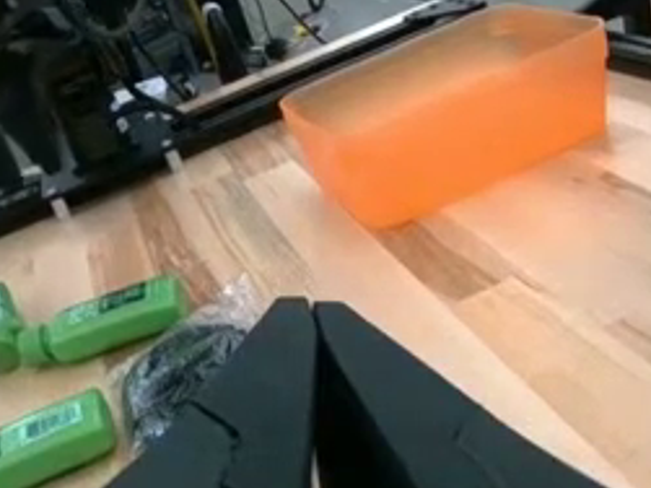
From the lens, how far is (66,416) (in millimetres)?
394

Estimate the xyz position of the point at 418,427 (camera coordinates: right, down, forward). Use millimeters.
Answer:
(8, 15, 73)

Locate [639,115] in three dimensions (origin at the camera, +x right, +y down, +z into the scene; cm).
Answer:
(19.5, -8.1, 54.9)

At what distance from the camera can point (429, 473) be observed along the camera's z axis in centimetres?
6.5

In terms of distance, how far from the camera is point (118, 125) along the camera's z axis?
0.734 meters

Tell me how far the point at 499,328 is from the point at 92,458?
19.9cm

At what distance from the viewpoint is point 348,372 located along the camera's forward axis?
0.084 metres

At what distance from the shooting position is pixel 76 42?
25.35 inches

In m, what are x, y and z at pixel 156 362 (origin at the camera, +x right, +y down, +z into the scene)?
(-0.091, 0.063, 0.448)

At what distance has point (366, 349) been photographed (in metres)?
0.090

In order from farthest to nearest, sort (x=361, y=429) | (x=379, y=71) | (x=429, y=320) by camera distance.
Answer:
(x=379, y=71) > (x=429, y=320) > (x=361, y=429)

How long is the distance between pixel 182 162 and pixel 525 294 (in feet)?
1.310

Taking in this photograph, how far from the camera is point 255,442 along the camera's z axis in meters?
0.068

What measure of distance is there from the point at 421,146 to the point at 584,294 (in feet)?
0.423

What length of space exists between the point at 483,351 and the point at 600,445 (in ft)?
0.249

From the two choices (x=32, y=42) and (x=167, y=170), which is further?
(x=167, y=170)

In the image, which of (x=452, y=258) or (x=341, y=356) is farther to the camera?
(x=452, y=258)

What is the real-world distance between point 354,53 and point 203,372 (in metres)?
0.475

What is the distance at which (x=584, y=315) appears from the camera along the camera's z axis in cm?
39.3

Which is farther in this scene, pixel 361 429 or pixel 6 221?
pixel 6 221

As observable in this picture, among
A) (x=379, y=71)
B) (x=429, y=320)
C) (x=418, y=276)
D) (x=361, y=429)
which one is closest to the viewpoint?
(x=361, y=429)

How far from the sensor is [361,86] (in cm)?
59.5
